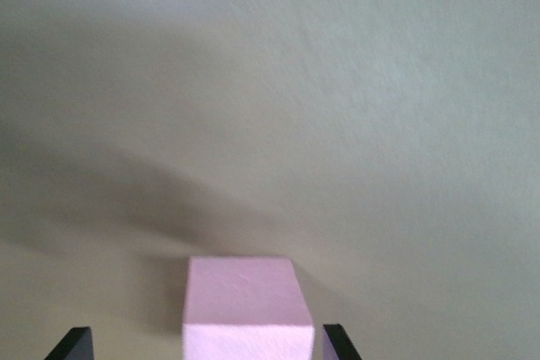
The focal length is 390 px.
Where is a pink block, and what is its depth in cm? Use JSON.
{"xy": [248, 330], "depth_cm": 17.7}
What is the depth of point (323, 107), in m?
0.204
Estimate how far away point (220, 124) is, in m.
0.206
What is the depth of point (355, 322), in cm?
25.3
